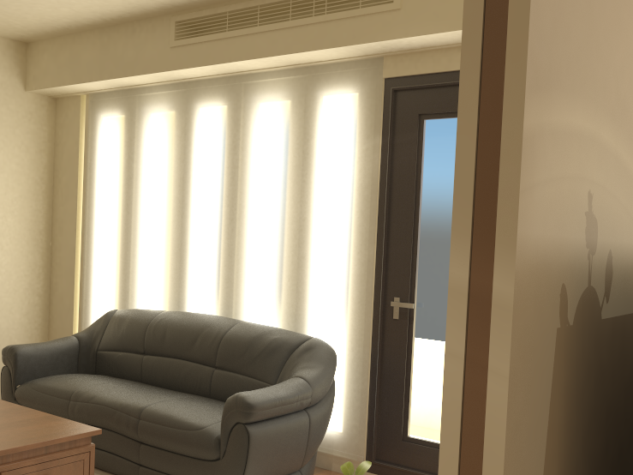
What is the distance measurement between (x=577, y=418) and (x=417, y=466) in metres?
3.18

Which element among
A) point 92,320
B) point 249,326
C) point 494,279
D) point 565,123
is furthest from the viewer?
point 92,320

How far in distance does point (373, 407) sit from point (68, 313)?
308 centimetres

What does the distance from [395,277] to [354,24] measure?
150cm

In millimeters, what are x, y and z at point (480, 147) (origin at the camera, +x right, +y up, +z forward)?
(259, 142, 1214)

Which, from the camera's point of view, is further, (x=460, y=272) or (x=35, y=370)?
(x=35, y=370)

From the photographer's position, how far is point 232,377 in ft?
15.4

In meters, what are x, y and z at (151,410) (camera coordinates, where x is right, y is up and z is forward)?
(-0.95, -1.00, 4.32)

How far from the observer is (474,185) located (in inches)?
48.1

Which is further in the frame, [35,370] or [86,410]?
[35,370]

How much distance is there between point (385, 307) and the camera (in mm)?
4641

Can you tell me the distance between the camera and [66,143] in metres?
6.51

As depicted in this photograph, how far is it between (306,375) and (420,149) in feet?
4.89

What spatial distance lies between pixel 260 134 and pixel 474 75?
4059 mm

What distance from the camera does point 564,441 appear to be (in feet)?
4.62

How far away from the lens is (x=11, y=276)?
6297 millimetres

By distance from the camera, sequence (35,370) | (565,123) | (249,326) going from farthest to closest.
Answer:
(35,370)
(249,326)
(565,123)

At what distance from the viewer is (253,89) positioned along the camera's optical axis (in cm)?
526

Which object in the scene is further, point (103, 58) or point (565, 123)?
point (103, 58)

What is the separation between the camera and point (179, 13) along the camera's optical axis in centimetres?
530

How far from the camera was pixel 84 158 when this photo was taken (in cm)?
636

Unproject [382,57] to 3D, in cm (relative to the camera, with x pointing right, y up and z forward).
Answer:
(40, 109, 466)

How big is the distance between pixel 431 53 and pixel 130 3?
2102 mm
